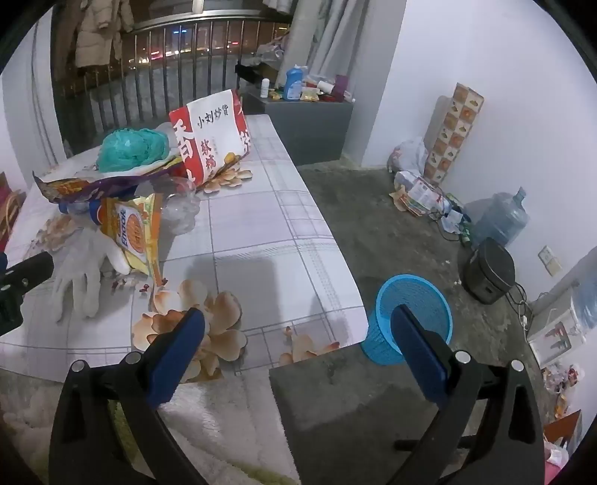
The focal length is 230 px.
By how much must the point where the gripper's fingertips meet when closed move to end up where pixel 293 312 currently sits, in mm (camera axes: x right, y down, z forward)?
(-3, 27, 90)

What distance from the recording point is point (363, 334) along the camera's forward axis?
0.757 feet

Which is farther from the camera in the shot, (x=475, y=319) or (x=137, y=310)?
(x=475, y=319)

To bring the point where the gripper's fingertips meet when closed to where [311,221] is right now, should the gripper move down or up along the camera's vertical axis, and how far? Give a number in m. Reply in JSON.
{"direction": "up", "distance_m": 0.072}

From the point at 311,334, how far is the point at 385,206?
1.109m

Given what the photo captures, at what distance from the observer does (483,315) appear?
77.3cm

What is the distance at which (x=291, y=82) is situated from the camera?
89.6 centimetres

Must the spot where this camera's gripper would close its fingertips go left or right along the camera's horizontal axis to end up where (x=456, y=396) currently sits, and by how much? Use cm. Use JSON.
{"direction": "right", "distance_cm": 4.6}

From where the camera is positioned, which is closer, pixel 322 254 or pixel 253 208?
pixel 322 254

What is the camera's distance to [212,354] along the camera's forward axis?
0.180 meters

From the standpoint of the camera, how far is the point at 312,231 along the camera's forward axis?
0.301m

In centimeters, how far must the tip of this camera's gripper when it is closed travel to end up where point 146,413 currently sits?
9.9

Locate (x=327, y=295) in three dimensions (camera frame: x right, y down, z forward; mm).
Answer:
(34, 51, 241)

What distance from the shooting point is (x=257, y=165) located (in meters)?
0.385

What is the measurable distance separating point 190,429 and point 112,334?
12.3 centimetres

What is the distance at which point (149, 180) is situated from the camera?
8.06 inches

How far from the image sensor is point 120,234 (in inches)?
8.14

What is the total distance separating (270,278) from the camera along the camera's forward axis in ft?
0.792

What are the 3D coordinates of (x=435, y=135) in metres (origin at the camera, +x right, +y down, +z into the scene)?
(0.976, -0.780, 1.251)

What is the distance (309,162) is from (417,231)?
74.0 centimetres

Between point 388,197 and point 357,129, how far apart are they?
1.609ft

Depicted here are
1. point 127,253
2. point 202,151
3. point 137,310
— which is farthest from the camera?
point 202,151

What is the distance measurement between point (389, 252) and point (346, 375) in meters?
0.564

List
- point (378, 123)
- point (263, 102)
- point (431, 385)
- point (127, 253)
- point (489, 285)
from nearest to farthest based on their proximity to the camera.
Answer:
point (431, 385)
point (127, 253)
point (489, 285)
point (263, 102)
point (378, 123)

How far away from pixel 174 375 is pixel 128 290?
0.632ft

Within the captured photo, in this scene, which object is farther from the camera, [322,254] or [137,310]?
[322,254]

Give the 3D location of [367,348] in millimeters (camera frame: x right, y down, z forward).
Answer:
(215, 303, 618)
